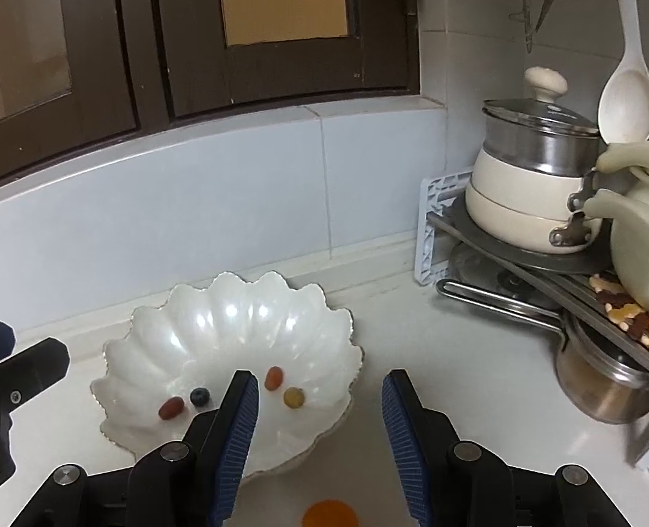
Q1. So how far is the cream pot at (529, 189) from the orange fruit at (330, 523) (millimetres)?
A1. 355 mm

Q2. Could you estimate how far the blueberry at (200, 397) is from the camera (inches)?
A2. 14.4 in

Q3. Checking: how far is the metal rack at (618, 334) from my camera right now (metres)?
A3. 0.255 m

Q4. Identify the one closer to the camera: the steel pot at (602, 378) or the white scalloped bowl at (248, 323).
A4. The steel pot

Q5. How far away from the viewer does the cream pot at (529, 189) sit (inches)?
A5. 13.2 in

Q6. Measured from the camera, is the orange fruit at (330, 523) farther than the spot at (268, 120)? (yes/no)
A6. No

